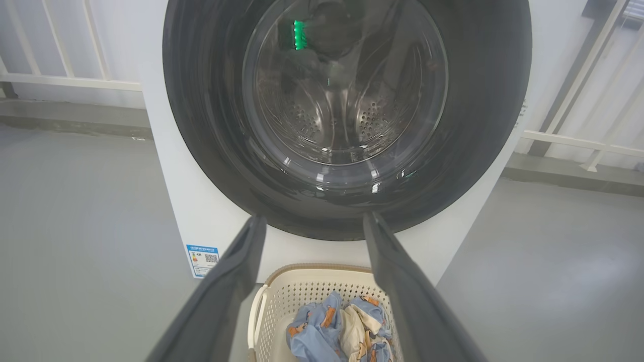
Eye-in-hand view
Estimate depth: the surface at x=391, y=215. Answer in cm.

40.5 centimeters

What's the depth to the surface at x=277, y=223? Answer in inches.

16.5 inches

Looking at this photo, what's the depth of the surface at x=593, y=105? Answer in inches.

41.1 inches

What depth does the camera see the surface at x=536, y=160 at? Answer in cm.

127.1 centimeters

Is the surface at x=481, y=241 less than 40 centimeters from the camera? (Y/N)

N

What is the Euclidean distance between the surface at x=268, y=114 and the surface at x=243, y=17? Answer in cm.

13.0 centimeters

